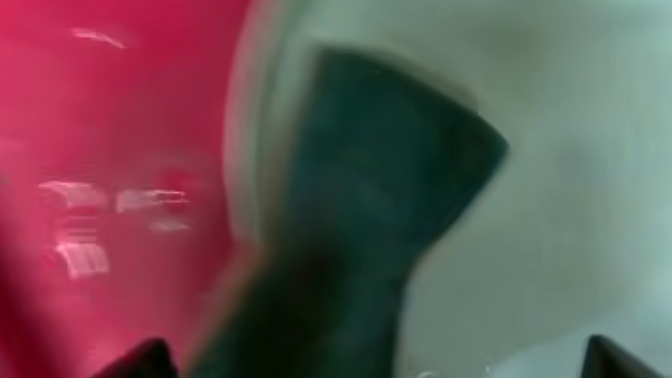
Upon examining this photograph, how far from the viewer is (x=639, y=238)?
0.579ft

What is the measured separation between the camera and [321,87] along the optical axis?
147 mm

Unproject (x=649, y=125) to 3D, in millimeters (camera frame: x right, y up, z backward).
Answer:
(95, 19, -167)

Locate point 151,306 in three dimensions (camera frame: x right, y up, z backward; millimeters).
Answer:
(-47, -30, -153)

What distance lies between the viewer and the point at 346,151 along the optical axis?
0.468 feet

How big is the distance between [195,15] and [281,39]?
2.3 cm

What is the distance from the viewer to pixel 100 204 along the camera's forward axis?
14.8cm

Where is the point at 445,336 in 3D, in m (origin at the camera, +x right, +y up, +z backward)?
(0.033, -0.043, -0.170)

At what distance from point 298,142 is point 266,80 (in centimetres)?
2.1

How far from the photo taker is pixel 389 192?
0.143 m

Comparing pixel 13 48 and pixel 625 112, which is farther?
pixel 625 112

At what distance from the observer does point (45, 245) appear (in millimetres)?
145

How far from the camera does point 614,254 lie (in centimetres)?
17.7

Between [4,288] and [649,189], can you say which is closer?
[4,288]

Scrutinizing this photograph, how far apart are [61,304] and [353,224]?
0.243ft

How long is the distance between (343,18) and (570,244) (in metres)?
0.097

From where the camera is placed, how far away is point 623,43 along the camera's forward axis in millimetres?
159

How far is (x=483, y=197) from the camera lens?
0.539ft

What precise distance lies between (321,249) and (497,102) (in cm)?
6.7

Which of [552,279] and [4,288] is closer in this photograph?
[4,288]
